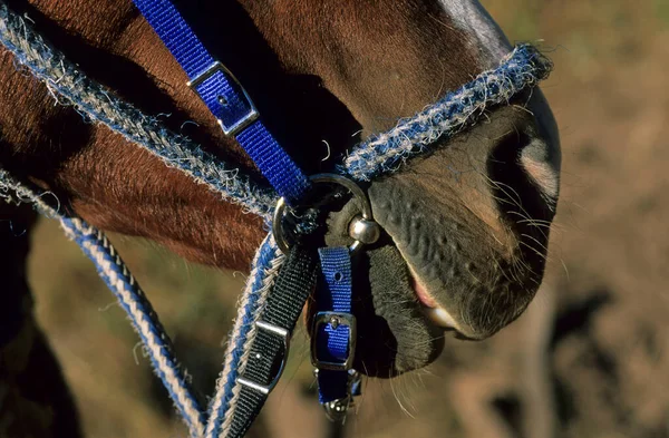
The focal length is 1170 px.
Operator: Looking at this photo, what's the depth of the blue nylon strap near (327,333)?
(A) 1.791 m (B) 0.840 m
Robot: B
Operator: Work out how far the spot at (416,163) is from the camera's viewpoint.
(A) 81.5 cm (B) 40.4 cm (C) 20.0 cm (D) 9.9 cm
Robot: A
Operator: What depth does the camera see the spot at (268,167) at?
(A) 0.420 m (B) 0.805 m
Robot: B
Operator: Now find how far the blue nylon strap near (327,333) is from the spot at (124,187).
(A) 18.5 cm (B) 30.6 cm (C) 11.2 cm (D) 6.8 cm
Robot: A
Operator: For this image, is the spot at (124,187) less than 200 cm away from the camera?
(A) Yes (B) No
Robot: A
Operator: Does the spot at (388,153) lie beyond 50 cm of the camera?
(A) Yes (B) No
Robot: A
